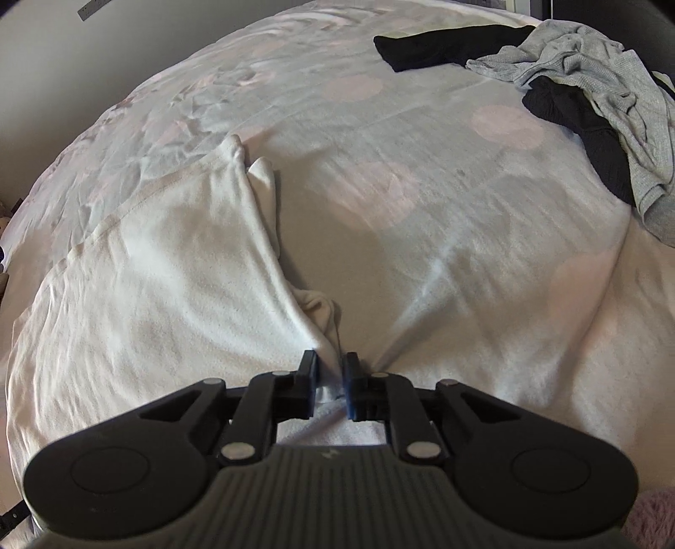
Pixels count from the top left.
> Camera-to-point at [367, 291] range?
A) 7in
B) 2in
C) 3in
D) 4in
A
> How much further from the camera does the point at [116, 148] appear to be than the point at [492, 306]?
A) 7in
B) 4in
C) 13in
C
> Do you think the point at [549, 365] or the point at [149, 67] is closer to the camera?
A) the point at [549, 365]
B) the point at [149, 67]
A
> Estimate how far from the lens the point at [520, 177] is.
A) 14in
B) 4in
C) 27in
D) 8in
D
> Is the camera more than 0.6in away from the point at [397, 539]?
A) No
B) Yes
B
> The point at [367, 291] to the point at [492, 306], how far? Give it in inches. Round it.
3in.
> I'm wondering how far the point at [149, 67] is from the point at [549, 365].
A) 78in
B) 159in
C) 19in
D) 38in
A
